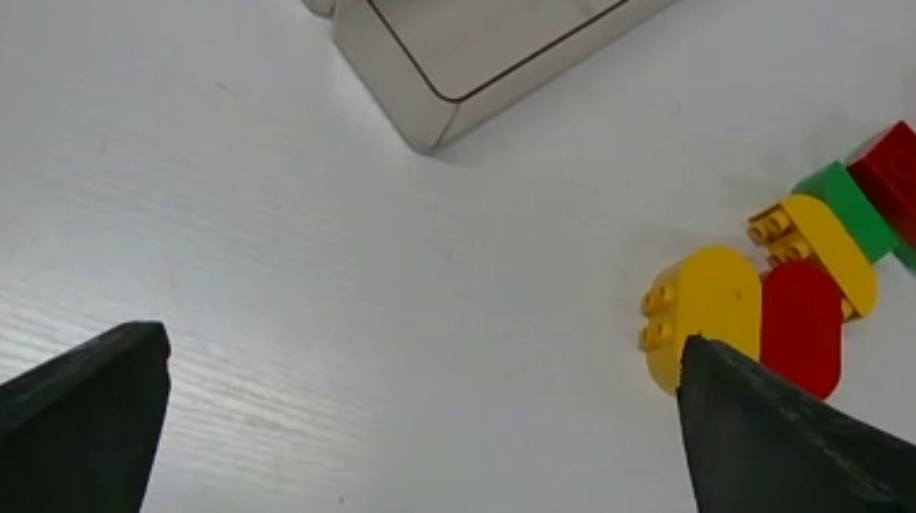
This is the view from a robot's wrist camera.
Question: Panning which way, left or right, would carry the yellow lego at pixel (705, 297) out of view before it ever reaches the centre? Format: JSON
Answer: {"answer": "left"}

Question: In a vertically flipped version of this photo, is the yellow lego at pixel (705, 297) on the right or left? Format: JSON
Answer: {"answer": "right"}

